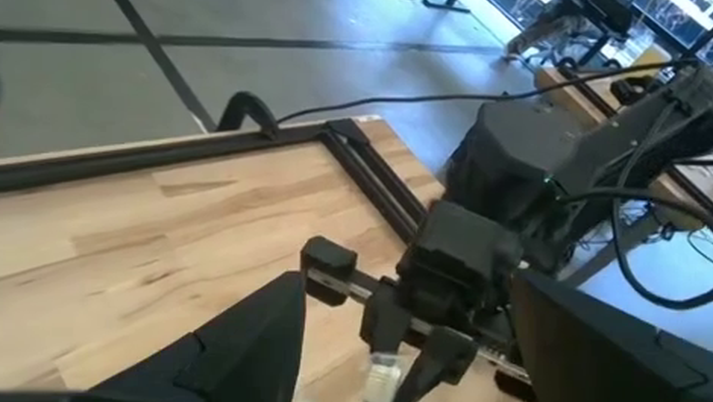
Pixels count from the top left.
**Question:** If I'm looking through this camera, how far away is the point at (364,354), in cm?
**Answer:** ~57.8 cm

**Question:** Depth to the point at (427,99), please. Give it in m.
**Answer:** ~3.233 m

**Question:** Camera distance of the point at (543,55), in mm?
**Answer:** ~4523 mm

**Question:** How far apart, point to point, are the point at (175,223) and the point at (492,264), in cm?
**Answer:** ~41.2 cm

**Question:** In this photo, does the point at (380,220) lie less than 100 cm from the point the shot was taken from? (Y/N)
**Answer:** Y

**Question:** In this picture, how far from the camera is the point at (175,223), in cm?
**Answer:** ~57.4 cm

